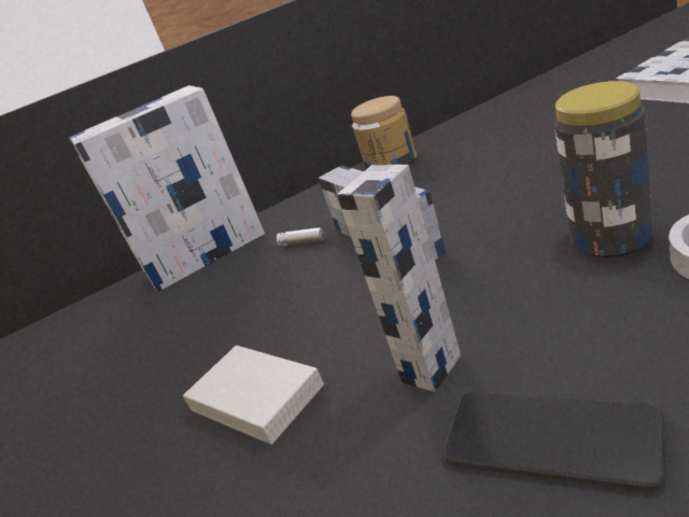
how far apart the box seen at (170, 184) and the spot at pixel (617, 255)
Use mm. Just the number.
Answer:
543
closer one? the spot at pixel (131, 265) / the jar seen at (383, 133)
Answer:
jar seen at (383, 133)
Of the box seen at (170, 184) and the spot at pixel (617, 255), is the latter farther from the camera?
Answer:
no
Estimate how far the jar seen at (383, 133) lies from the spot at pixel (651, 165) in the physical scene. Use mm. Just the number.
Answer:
362
